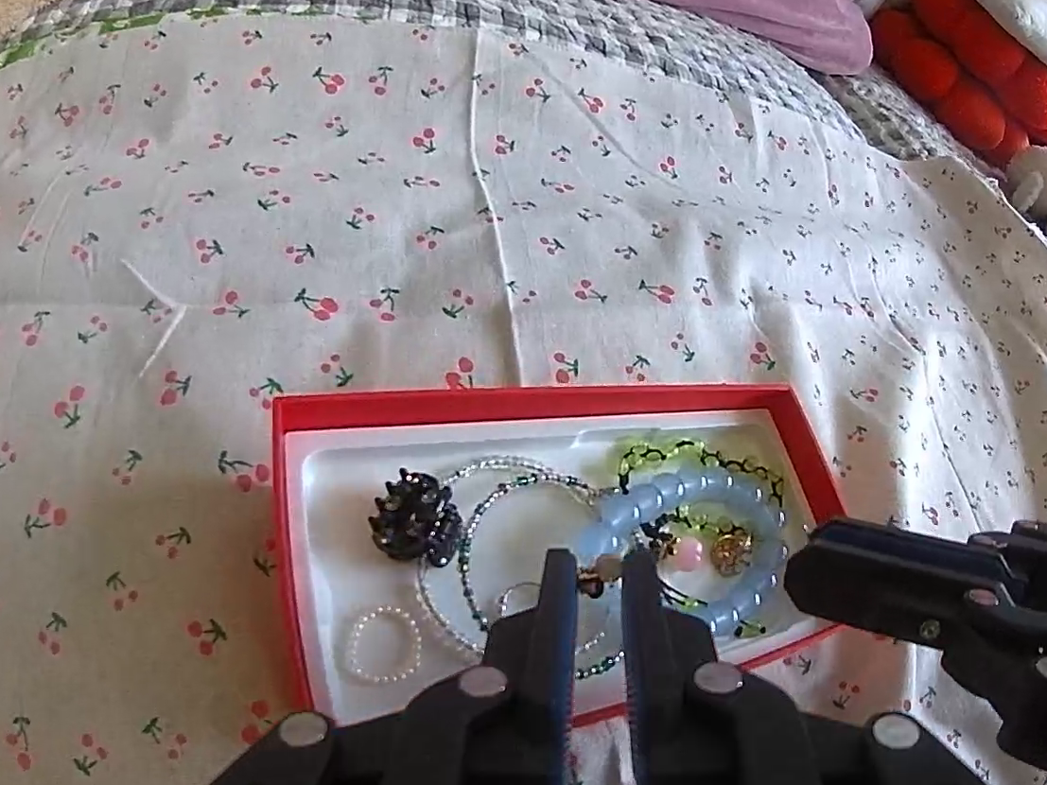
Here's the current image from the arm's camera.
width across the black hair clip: 0.9 in
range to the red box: 5.0 in
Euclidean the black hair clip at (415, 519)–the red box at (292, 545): 1.3 in
